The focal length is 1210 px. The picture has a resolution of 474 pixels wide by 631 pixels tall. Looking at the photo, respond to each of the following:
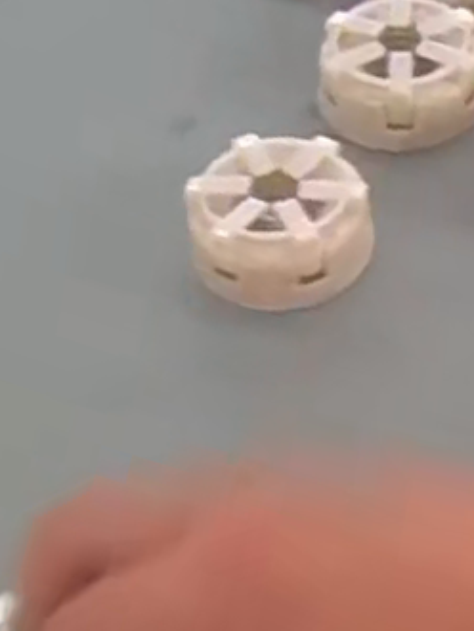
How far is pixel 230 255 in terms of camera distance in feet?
1.319

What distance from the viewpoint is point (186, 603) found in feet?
0.814

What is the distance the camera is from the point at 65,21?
57.2 cm

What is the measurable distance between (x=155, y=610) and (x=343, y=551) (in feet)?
0.136

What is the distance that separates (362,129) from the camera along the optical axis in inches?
17.79

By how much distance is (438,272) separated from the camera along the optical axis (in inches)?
16.18

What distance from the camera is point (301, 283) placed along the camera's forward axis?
40.3cm

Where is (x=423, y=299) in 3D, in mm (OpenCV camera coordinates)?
(62, -5, 402)

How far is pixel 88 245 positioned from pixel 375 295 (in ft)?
0.450

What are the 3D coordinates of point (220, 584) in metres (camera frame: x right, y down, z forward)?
(-0.003, 0.056, 0.247)

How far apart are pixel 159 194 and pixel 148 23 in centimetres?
12.1

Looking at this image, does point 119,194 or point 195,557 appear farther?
point 119,194

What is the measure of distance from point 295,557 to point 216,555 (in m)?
0.016

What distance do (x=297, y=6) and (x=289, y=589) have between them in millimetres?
323

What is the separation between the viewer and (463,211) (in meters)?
0.435

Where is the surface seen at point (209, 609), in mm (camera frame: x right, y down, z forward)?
(-6, 61, 247)

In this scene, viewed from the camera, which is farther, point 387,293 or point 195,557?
point 387,293

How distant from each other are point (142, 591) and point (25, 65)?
1.242 feet

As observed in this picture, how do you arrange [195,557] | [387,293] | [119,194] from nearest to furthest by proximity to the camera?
1. [195,557]
2. [387,293]
3. [119,194]

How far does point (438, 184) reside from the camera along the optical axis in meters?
0.447

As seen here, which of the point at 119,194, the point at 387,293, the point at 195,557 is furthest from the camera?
the point at 119,194

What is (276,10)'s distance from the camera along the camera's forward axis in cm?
51.4
